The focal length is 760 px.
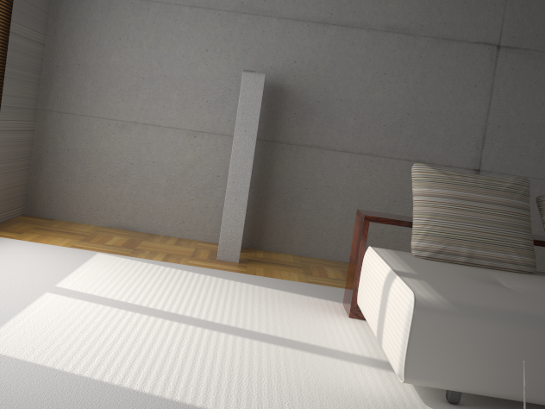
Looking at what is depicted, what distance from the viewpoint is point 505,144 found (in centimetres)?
764

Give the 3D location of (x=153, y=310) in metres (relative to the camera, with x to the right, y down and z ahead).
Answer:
(-0.73, 0.65, 4.71)

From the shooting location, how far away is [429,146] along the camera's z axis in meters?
7.63

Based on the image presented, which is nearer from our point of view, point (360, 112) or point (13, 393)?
point (13, 393)

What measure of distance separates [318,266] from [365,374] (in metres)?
3.17

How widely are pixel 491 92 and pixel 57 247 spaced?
438cm

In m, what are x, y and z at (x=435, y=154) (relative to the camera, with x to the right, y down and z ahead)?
(1.60, -0.50, 7.64)

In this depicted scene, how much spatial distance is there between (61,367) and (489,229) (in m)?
2.87

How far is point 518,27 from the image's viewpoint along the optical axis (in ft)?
24.7

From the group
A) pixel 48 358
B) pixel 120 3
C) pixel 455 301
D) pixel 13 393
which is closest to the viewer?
pixel 13 393

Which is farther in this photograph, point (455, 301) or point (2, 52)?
point (2, 52)

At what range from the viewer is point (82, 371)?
3.44 m

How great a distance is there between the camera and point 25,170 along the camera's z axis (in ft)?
24.4

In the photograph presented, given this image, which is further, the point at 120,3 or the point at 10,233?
the point at 120,3

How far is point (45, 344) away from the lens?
3.72 meters

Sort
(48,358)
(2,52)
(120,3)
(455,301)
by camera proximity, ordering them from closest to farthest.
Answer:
1. (48,358)
2. (455,301)
3. (2,52)
4. (120,3)

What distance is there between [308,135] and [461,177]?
8.58 feet

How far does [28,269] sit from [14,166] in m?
2.13

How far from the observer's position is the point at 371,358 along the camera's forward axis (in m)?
4.42

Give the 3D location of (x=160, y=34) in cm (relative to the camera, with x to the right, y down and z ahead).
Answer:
(-111, -170, 748)

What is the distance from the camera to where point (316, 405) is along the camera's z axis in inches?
138

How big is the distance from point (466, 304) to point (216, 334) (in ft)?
4.67

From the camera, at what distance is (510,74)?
24.9 feet
